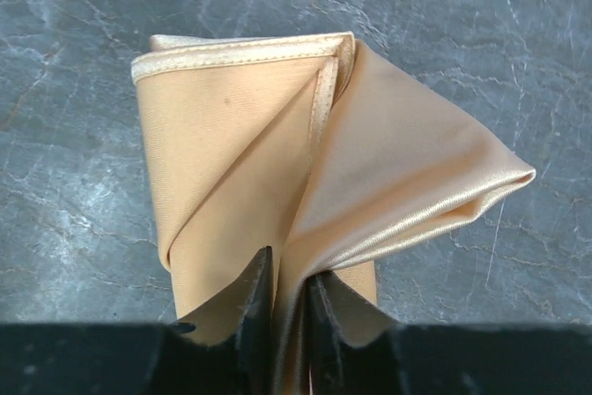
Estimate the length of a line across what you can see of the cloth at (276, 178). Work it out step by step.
Physical size ≈ 13.0 cm
Edges: (173, 291), (386, 60)
Size in the image = √((386 - 173)² + (291 - 60)²) = 314 px
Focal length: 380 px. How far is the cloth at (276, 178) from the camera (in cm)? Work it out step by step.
Depth = focal length · physical size / size in the image = 380 · 13.0 / 314 = 15.7 cm
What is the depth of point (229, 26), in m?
0.160
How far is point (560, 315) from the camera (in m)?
0.209
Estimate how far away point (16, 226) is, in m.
0.148
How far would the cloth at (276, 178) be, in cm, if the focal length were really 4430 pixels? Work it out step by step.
Depth = focal length · physical size / size in the image = 4430 · 13.0 / 314 = 183.4 cm
